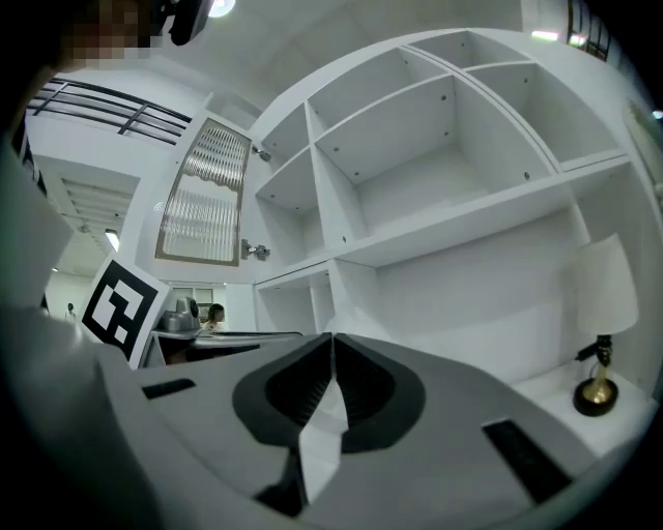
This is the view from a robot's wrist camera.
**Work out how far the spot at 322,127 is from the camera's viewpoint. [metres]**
0.452 metres

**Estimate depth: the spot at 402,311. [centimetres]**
43.7 centimetres

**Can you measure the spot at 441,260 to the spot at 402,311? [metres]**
0.187 metres

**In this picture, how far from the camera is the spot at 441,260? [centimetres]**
38.8 centimetres

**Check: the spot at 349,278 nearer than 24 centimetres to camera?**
no

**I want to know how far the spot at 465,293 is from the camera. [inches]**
13.5 inches

